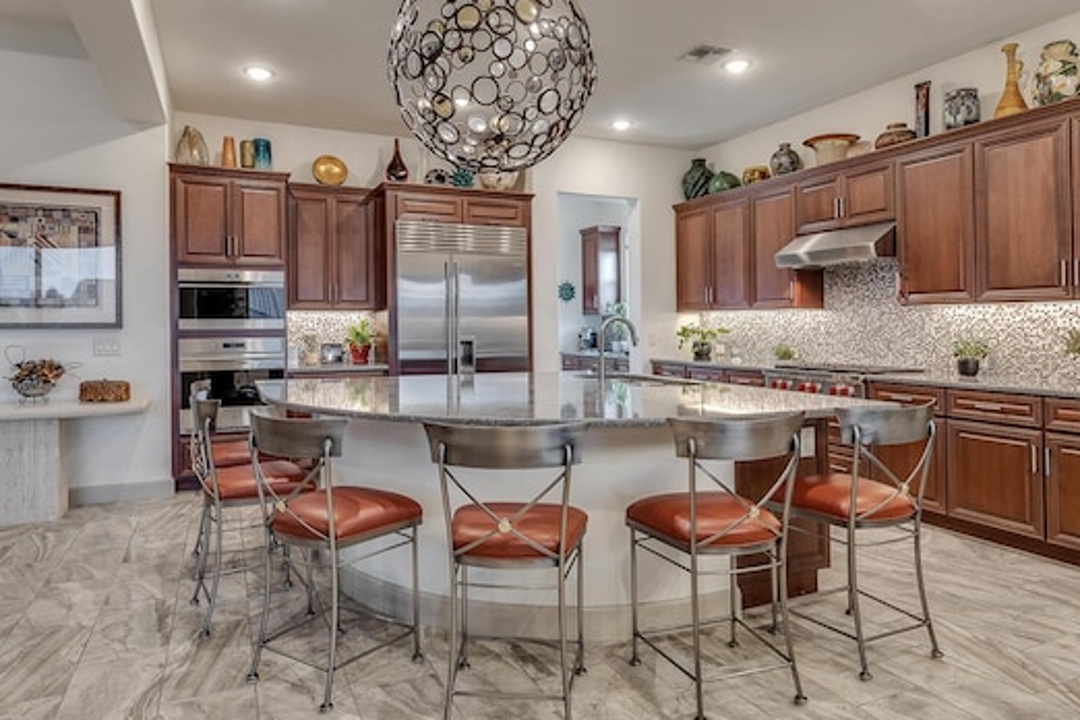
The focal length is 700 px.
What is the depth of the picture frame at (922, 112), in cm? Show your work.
Opposite edges: (922, 81), (921, 137)
True size ≈ 39.4 cm
Size in pixels = √((922 - 921)² + (137 - 81)²) = 56 px
Distance from the camera = focal length · true size / size in pixels = 700 · 39.4 / 56 = 492.5 cm
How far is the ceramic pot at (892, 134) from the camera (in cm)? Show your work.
Opposite edges: (873, 144), (916, 132)
True size ≈ 31.4 cm
Size in pixels = √((916 - 873)² + (144 - 132)²) = 45 px
Distance from the camera = focal length · true size / size in pixels = 700 · 31.4 / 45 = 488.4 cm
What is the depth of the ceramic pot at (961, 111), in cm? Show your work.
Opposite edges: (961, 87), (961, 127)
True size ≈ 26.3 cm
Size in pixels = 127 - 87 = 40 px
Distance from the camera = focal length · true size / size in pixels = 700 · 26.3 / 40 = 460.2 cm
